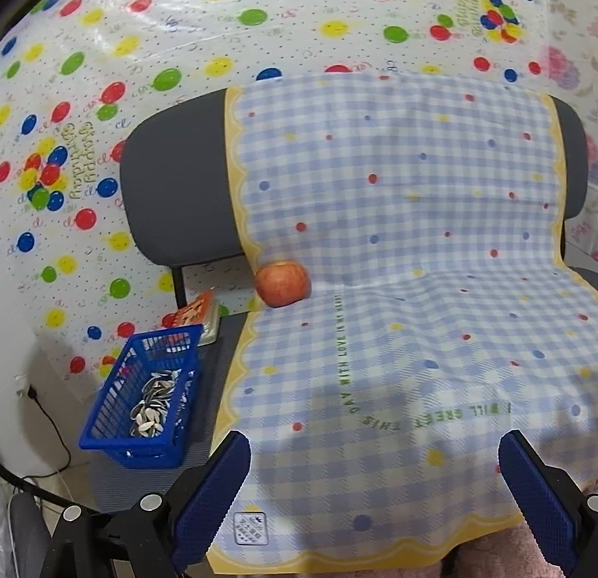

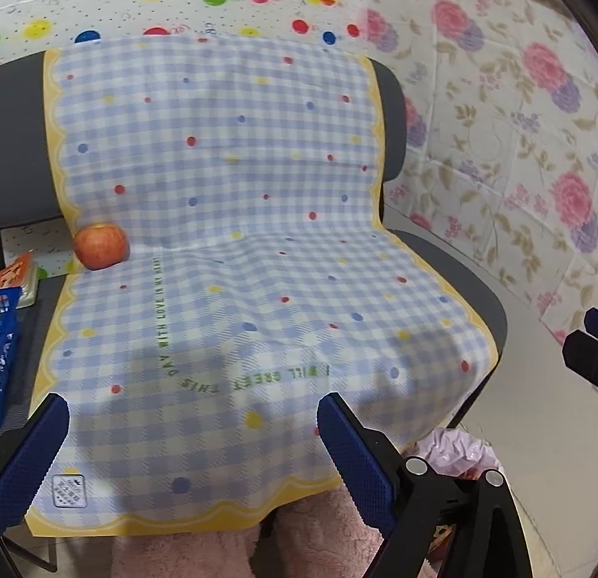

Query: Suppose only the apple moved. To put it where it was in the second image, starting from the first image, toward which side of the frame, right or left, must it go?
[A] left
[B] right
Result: A
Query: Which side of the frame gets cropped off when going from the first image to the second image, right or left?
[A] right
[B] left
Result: B
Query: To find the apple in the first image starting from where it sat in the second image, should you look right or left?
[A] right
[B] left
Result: A
